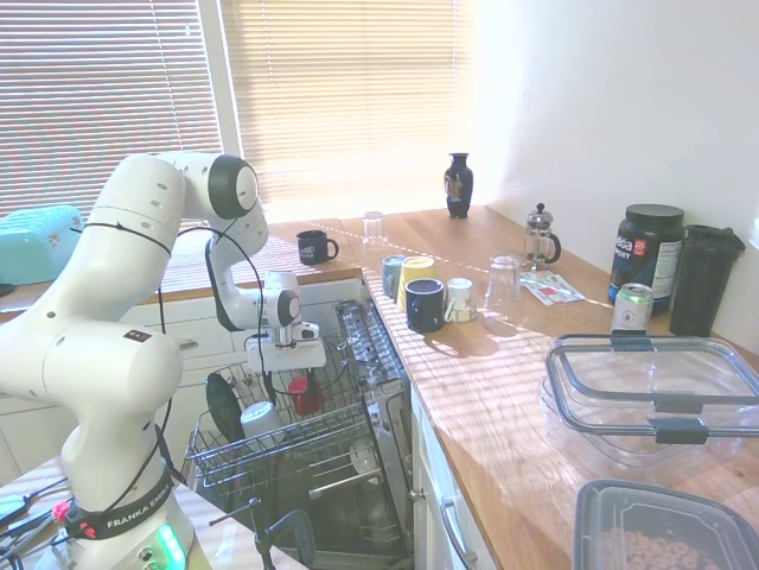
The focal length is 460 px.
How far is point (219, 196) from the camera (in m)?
0.705
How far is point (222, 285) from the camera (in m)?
1.004
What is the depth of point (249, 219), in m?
0.861
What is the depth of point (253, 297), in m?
1.055
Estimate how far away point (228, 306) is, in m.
1.044
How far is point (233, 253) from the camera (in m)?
0.911
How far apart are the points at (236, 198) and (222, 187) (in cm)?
2.7
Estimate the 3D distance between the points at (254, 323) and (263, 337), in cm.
13.5
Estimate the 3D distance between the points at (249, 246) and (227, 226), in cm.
6.3
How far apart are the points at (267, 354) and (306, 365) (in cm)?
10.3
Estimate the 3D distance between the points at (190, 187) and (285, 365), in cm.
59.4
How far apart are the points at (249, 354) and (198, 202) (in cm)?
54.8
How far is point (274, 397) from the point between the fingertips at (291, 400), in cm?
4.5
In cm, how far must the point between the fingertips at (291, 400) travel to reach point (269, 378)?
8.6
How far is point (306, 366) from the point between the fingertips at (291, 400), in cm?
10.5
